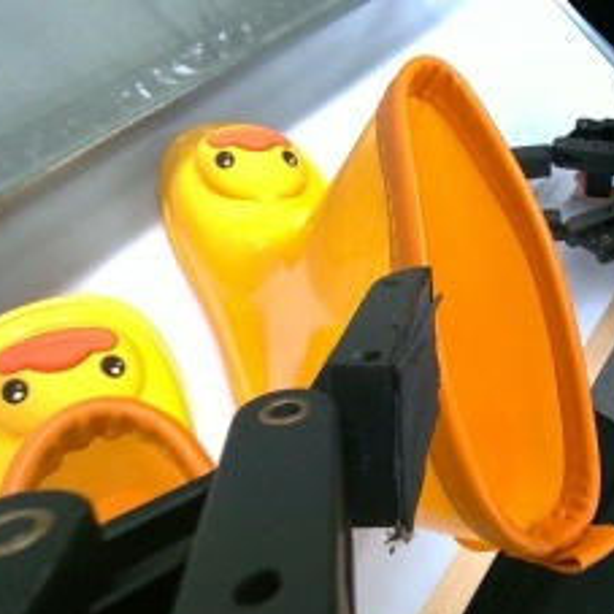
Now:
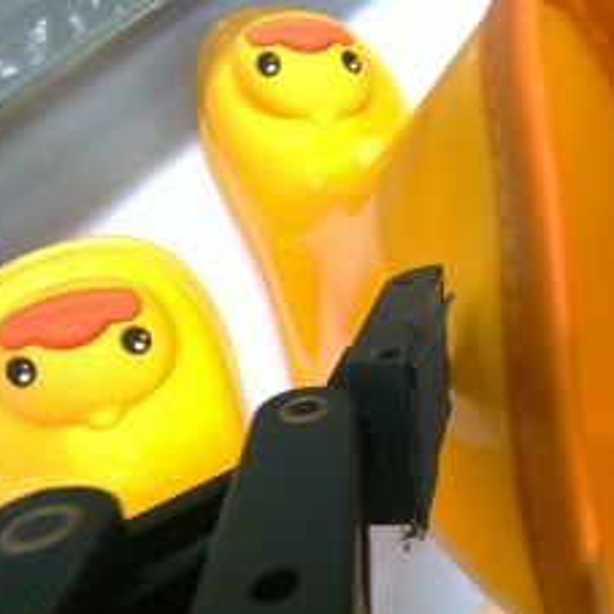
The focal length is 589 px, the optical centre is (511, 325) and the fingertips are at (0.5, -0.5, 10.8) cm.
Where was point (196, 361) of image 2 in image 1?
[160, 387]
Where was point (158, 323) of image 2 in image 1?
[130, 354]
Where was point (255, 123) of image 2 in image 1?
[212, 203]
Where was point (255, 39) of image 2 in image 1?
[214, 142]
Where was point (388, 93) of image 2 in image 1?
[317, 182]
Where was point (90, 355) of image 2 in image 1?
[75, 377]
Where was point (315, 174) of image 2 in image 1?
[261, 240]
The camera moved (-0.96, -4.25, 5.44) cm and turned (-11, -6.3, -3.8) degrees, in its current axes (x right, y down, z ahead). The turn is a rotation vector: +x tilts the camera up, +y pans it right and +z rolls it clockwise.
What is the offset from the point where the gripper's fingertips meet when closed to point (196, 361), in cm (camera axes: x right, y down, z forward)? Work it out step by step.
Match in image 1: (160, 387)
Lens distortion: small
Corrected for the turn = (160, 387) rotated by (11, 6.3, 3.8) degrees = (243, 253)
Disparity in y = 253 - 361 = -108 px
Pixels from centre = 253 - 325 = -72 px
Depth = (focal length × move down - pixels from centre × move ahead) / disparity = (589 × (-4.25) - (-72) × 5.44) / (-108) = (-2503.25 - (-391.68)) / (-108) = -2111.57 / (-108) = 19.6 cm
Right of the camera = (x - centre x) × depth / focal length = (196 - 511) × 19.6 / 589 = -10.5 cm
Down from the camera = (y - centre y) × depth / focal length = (361 - 325) × 19.6 / 589 = 1.2 cm
From the fingertips = (right, down, depth) - fingertips = (-10.5, 1.2, 19.6) - (0.5, -0.5, 10.8) = (-11.0, 1.7, 8.8) cm
Between the fingers? no
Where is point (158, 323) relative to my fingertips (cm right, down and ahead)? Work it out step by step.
Match in image 1: (130, 354)
Lens distortion: small
Corrected for the turn = (130, 354) rotated by (11, 6.3, 3.8) degrees = (215, 220)
Disparity in y = 220 - 323 = -103 px
Pixels from centre = 220 - 325 = -105 px
Depth = (focal length × move down - pixels from centre × move ahead) / disparity = (589 × (-4.25) - (-105) × 5.44) / (-103) = (-2503.25 - (-571.2)) / (-103) = -1932.05 / (-103) = 18.8 cm
Right of the camera = (x - centre x) × depth / focal length = (158 - 511) × 18.8 / 589 = -11.3 cm
Down from the camera = (y - centre y) × depth / focal length = (323 - 325) × 18.8 / 589 = -0.1 cm
From the fingertips = (right, down, depth) - fingertips = (-11.3, -0.1, 18.8) - (0.5, -0.5, 10.8) = (-11.8, 0.4, 8.0) cm
Between the fingers? no
